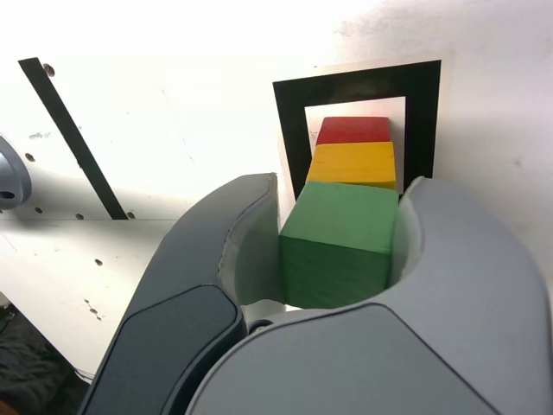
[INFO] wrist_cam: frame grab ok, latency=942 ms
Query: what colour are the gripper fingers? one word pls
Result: Grey
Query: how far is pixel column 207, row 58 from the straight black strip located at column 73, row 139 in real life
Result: roughly 5.8 inches
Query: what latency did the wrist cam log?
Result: The wrist cam logged a latency of 942 ms.
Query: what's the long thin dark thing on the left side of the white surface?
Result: a strip of black tape
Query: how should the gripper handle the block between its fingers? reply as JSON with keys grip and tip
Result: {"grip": "close evenly on two opposite side faces", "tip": "lift straight up so the neighbouring blocks aren't knocked"}
